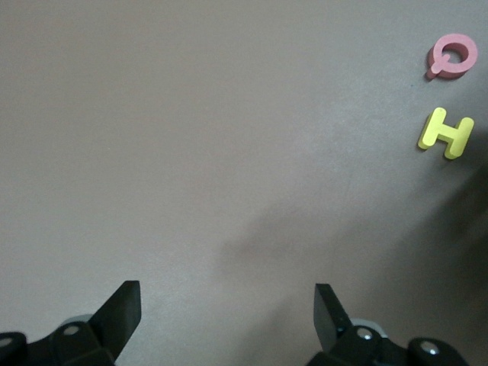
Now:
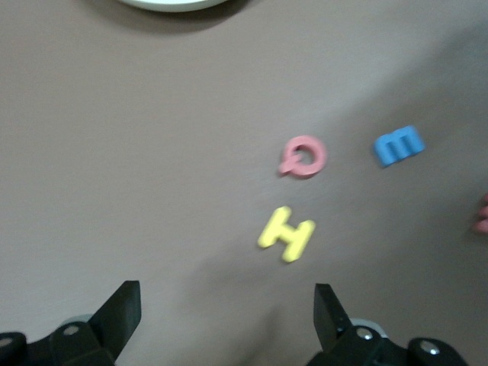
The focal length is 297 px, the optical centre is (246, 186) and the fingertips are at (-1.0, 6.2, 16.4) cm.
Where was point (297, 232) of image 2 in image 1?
[456, 130]
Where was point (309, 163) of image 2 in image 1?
[459, 61]
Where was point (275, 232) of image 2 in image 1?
[434, 132]
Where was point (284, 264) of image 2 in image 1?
[445, 163]
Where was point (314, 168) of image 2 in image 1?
[465, 65]
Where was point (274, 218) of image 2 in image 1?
[430, 120]
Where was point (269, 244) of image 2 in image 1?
[430, 144]
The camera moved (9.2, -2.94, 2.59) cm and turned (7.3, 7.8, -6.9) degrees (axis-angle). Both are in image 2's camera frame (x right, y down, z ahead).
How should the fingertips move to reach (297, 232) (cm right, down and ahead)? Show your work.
Same point in image 1: (456, 130)
Lens distortion: small
Without the rotation = (456, 130) rotated by (-7.3, -7.8, 6.9) degrees = (401, 192)
Disparity in x = 401 - 297 = 104 px
Pixels from centre = 401 - 246 = 155 px
Depth = (focal length · move right - pixels from centre · move ahead) / disparity = (297 · 9.2 - 155 · 2.59) / 104 = (2732.4 - 401.45) / 104 = 2330.95 / 104 = 22.4 cm
Right of the camera = (x - centre x) · depth / focal length = (297 - 246) · 22.4 / 297 = 3.8 cm
Down from the camera = (y - centre y) · depth / focal length = (232 - 186) · 22.4 / 297 = 3.5 cm
Offset = (right, down, depth) - fingertips = (3.8, 3.5, 22.4) - (-1.0, 6.2, 16.4) = (4.8, -2.7, 6.0) cm
Between the fingers? no
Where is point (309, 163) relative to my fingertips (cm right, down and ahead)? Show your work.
Same point in image 1: (459, 61)
Lens distortion: small
Without the rotation = (459, 61) rotated by (-7.3, -7.8, 6.9) degrees = (406, 132)
Disparity in x = 406 - 309 = 97 px
Pixels from centre = 406 - 246 = 160 px
Depth = (focal length · move right - pixels from centre · move ahead) / disparity = (297 · 9.2 - 160 · 2.59) / 97 = (2732.4 - 414.4) / 97 = 2318 / 97 = 23.9 cm
Right of the camera = (x - centre x) · depth / focal length = (309 - 246) · 23.9 / 297 = 5.1 cm
Down from the camera = (y - centre y) · depth / focal length = (163 - 186) · 23.9 / 297 = -1.9 cm
Offset = (right, down, depth) - fingertips = (5.1, -1.9, 23.9) - (-1.0, 6.2, 16.4) = (6.1, -8.1, 7.5) cm
Between the fingers? no
